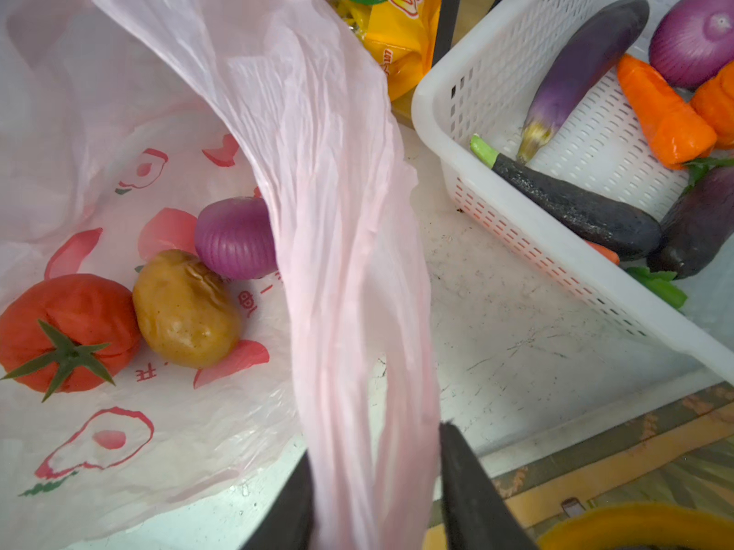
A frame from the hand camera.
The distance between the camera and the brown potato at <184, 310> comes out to 0.23 meters.
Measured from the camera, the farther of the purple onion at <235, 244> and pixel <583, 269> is the purple onion at <235, 244>.
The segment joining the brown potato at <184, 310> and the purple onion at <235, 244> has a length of 0.06 meters.
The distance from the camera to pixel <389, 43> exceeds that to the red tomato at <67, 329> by 0.04 meters.
